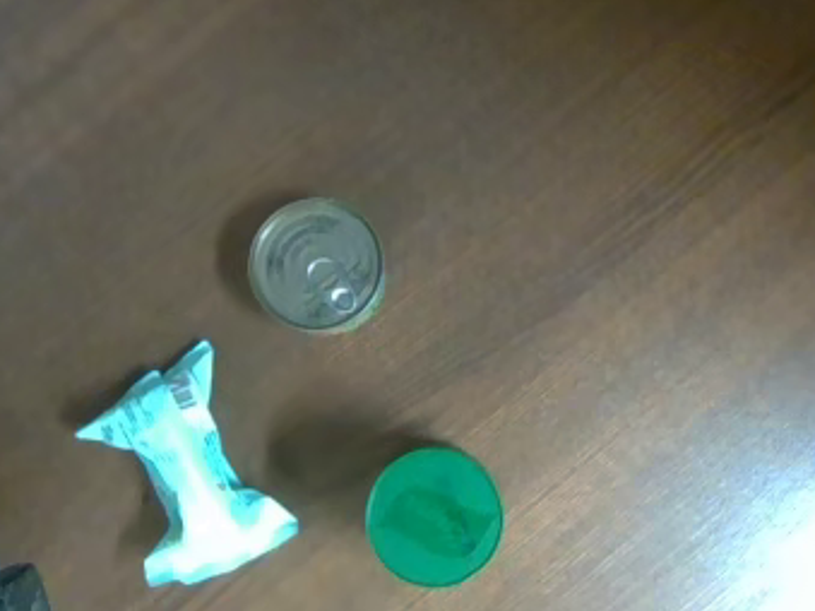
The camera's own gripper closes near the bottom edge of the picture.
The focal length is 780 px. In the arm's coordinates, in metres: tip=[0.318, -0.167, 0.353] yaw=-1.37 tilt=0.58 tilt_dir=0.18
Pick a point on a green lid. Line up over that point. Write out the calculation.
Green lid: pixel (431, 511)
Going straight down, the gripper lands at: (447, 484)
Offset right in the picture ≈ -0.007 m
Offset up in the picture ≈ -0.012 m
Picture right, in the arm's axes = (cos(yaw), sin(yaw)) = (cos(-1.37), sin(-1.37)) = (0.199, -0.980)
Picture up, in the arm's axes = (-sin(yaw), cos(yaw)) = (0.980, 0.199)
Move = offset right × picture right + offset up × picture up = -0.007 × (0.199, -0.980) + (-0.012) × (0.980, 0.199) = (-0.013, 0.004) m
Goal = tip + move = (0.318, -0.167) + (-0.013, 0.004) = (0.305, -0.163) m
Length of the move = √((-0.013)² + 0.004²) = 0.014 m
Lined up already (within 0.02 m)? 0.014 < 0.02, so yes
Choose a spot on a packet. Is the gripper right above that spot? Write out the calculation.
Packet: pixel (229, 525)
Going straight down, the gripper lands at: (447, 484)
Offset right in the picture ≈ -0.115 m
Offset up in the picture ≈ -0.025 m
Picture right, in the arm's axes = (cos(yaw), sin(yaw)) = (cos(-1.37), sin(-1.37)) = (0.199, -0.980)
Picture up, in the arm's axes = (-sin(yaw), cos(yaw)) = (0.980, 0.199)
Move = offset right × picture right + offset up × picture up = -0.115 × (0.199, -0.980) + (-0.025) × (0.980, 0.199) = (-0.047, 0.108) m
Goal = tip + move = (0.318, -0.167) + (-0.047, 0.108) = (0.271, -0.059) m
Length of the move = √((-0.047)² + 0.108²) = 0.118 m
Lined up (within 0.02 m)? 0.118 ≥ 0.02, so no
